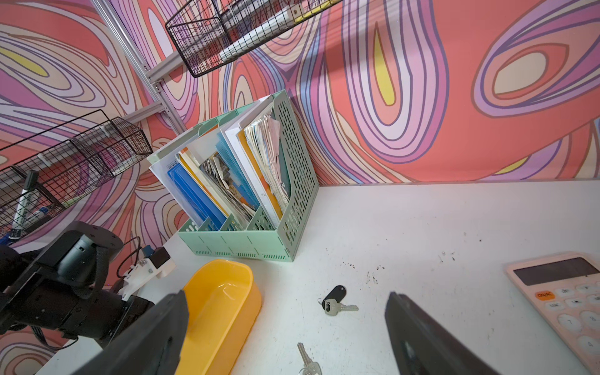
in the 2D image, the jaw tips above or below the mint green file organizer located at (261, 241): below
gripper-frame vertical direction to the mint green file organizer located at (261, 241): down
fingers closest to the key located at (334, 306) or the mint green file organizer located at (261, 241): the key
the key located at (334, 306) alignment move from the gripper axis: 7.3 cm to the right, 23.5 cm down
